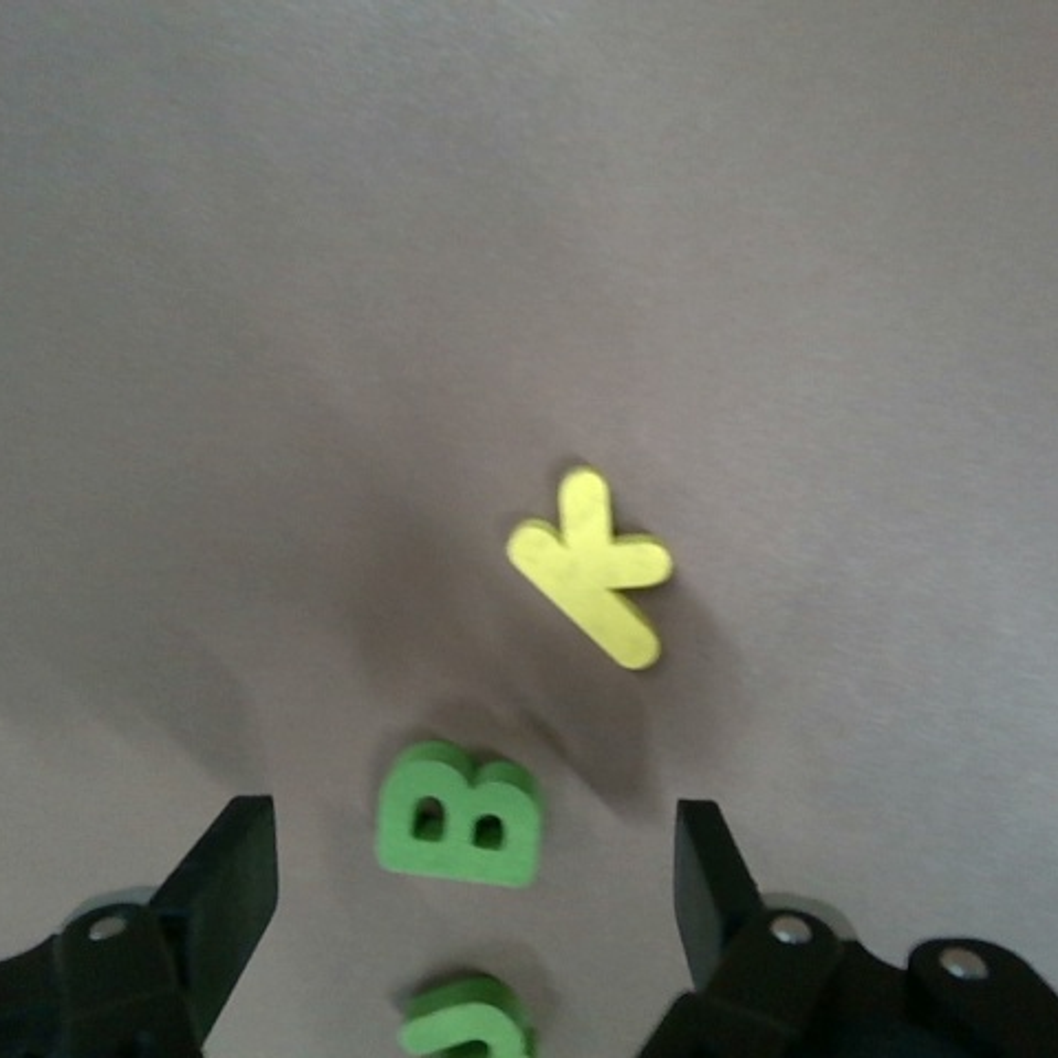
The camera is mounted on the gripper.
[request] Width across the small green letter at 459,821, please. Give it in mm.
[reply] It measures about 31 mm.
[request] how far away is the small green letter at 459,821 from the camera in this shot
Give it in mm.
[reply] Looks like 163 mm.
